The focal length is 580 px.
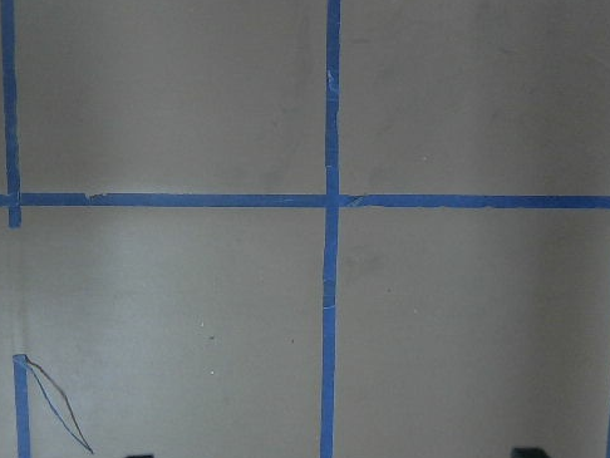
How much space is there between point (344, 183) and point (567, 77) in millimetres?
190

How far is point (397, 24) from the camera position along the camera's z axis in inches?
17.57

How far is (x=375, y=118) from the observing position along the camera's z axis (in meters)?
0.452

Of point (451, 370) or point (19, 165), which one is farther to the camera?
point (451, 370)

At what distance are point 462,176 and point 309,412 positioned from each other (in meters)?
0.225

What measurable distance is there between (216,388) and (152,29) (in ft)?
0.929

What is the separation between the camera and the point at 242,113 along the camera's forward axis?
0.447 metres

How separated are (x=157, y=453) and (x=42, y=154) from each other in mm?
255

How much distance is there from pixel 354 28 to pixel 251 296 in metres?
0.221

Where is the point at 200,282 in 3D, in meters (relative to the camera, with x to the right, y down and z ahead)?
(-0.083, 0.043, 0.456)

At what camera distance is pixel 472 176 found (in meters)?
0.458

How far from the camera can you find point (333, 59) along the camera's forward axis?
446 mm

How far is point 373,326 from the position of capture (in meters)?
0.465

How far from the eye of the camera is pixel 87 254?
45.0 cm

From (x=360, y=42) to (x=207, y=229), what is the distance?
18.5cm

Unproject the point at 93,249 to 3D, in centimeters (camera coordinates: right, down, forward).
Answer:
(-16.5, 1.6, 45.0)

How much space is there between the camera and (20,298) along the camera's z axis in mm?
450

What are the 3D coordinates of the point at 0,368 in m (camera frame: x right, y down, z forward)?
(-0.244, 0.112, 0.454)

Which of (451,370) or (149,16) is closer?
(149,16)

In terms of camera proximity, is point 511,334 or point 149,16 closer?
point 149,16

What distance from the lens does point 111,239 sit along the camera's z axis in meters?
0.450
